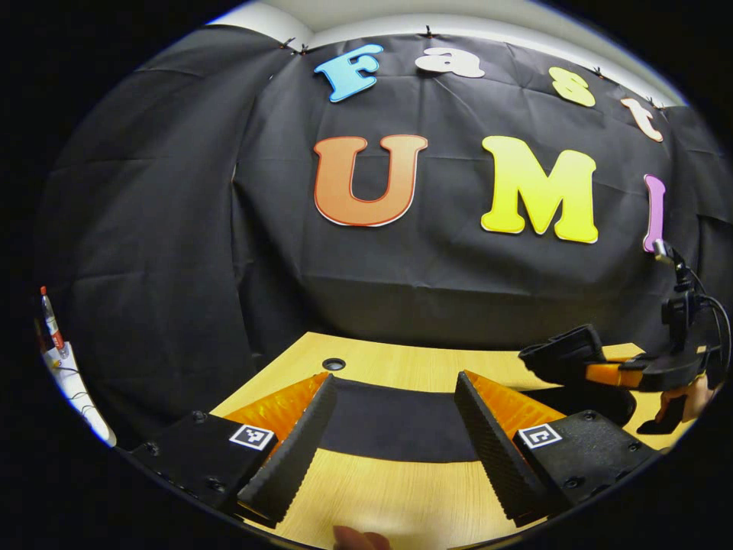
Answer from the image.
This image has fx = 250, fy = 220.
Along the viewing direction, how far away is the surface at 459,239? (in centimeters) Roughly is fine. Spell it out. fifty centimetres
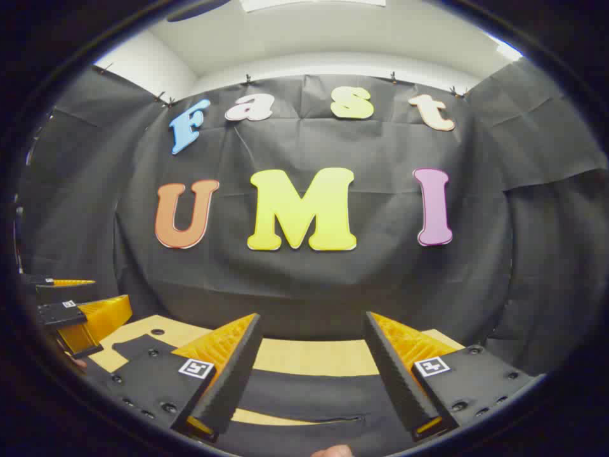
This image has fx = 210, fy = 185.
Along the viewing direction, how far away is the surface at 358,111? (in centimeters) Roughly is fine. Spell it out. sixty-eight centimetres
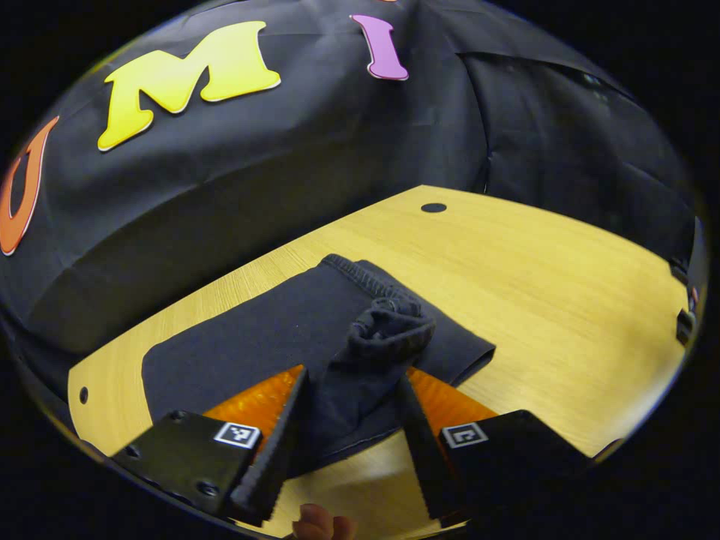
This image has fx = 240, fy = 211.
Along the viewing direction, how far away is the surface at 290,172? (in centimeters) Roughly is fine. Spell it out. thirty-nine centimetres
